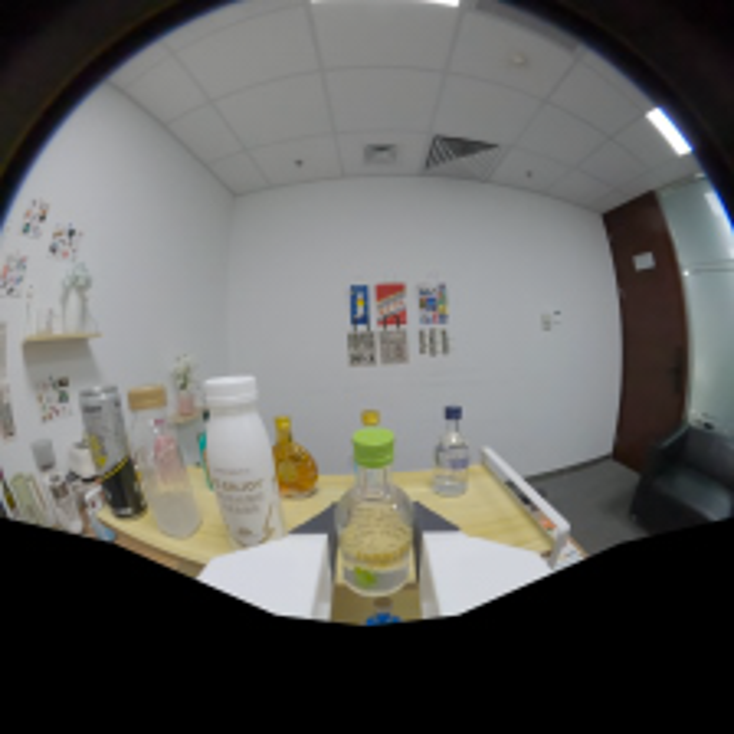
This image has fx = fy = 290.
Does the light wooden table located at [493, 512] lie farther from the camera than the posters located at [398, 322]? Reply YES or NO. NO
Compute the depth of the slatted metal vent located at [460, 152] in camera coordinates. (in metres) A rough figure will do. roughly 1.5 meters
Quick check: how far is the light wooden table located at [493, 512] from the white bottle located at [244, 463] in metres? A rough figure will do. roughly 0.2 meters
